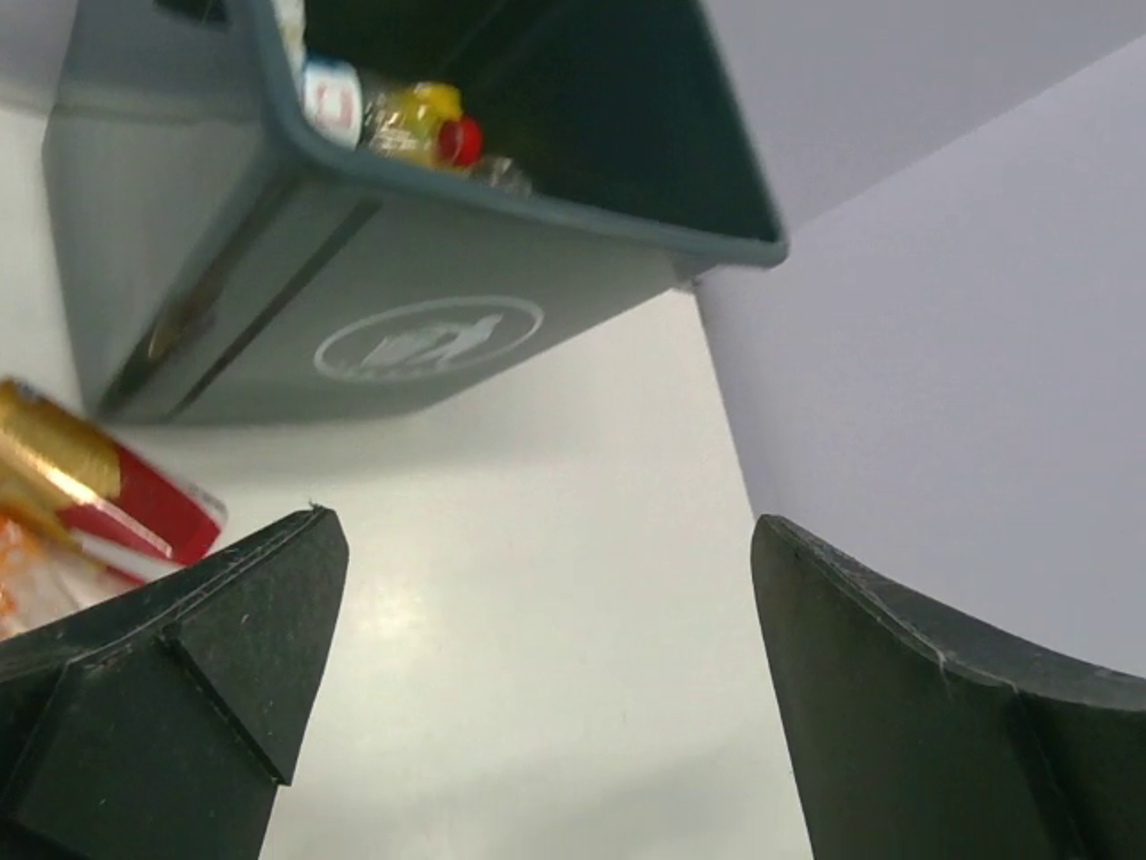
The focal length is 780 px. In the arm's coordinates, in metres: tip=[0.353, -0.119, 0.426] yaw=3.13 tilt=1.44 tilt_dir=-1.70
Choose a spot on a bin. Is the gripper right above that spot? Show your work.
Bin: pixel (308, 282)
Spot straight below the gripper: (61, 741)
Offset right in the image ≈ -0.004 m
Offset up in the image ≈ 0.160 m
Image right, in the arm's axes = (cos(yaw), sin(yaw)) = (cos(3.13), sin(3.13)) = (-1.000, 0.012)
Image up, in the arm's axes = (-sin(yaw), cos(yaw)) = (-0.012, -1.000)
Move = offset right × image right + offset up × image up = -0.004 × (-1.000, 0.012) + 0.160 × (-0.012, -1.000) = (0.002, -0.160) m
Target = tip + move = (0.353, -0.119) + (0.002, -0.160) = (0.355, -0.279) m
Length of the move = √(0.002² + (-0.160)²) = 0.160 m
Lined up (within 0.02 m)? 0.160 ≥ 0.02, so no
